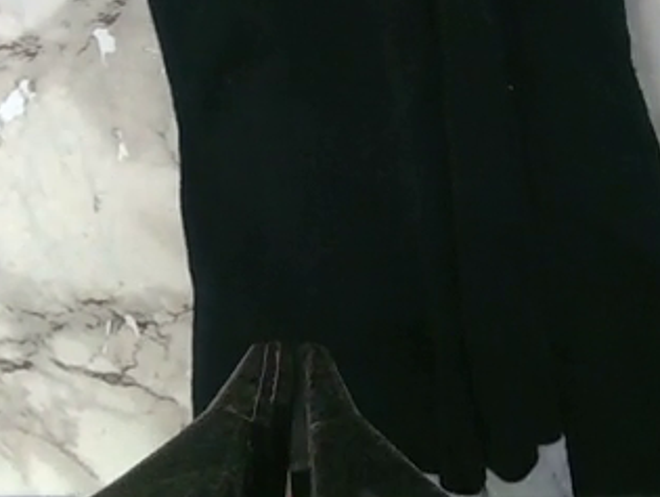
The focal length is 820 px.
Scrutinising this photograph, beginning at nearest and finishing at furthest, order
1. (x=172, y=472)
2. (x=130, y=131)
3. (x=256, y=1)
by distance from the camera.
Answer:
(x=172, y=472), (x=256, y=1), (x=130, y=131)

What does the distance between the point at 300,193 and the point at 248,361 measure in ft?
0.166

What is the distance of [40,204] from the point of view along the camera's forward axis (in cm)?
23.6

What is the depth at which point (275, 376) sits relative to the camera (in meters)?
0.123

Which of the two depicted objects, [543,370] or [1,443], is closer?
[543,370]

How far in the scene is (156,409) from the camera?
0.778 feet

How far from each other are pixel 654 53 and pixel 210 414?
3.98 inches

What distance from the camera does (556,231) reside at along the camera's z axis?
0.148 meters

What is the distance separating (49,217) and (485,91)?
14.4cm

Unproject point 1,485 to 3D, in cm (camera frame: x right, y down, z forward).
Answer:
(-11.6, 8.4, 28.8)

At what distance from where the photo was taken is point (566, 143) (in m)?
0.146

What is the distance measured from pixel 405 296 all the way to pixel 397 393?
0.066 feet

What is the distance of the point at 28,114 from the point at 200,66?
0.075m

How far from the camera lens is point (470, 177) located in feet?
0.475

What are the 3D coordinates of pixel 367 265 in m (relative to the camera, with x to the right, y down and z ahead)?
(0.008, 0.003, 0.168)

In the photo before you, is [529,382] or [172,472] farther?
[529,382]

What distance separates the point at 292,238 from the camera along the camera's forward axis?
0.175 meters

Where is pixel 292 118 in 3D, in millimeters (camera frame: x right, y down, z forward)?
(-8, -27, 170)

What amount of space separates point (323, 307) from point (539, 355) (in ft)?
0.153

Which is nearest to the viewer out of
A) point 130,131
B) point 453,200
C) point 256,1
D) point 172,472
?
point 172,472

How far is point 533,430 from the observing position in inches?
6.04

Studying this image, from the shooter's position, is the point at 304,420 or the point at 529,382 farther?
the point at 529,382

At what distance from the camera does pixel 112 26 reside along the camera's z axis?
0.673ft
